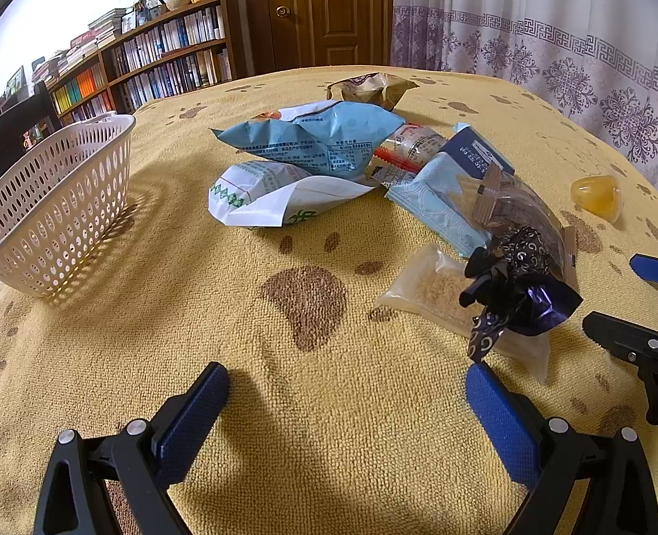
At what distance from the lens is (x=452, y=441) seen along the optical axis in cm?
8.8

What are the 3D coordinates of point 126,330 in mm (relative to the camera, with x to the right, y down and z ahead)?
(-107, 31, 124)

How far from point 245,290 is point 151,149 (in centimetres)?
24.9

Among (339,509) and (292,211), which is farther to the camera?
(292,211)

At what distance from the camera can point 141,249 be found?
162 mm

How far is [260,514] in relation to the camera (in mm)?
74

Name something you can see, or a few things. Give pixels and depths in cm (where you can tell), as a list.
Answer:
- basket [50, 215]
- worktop [112, 333]: 12.3 cm

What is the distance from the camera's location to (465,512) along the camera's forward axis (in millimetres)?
68

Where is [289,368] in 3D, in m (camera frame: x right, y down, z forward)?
(-0.016, 0.041, 0.113)

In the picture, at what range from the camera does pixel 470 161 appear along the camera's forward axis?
0.540ft

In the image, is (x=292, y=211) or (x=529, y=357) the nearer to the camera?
(x=529, y=357)

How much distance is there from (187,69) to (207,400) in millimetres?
1777

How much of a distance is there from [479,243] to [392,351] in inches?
2.80

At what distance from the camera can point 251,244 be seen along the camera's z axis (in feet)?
0.53

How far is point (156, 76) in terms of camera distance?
1.19m

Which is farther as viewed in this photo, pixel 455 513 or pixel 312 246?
pixel 312 246

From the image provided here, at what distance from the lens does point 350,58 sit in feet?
4.53

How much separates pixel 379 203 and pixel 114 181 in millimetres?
185
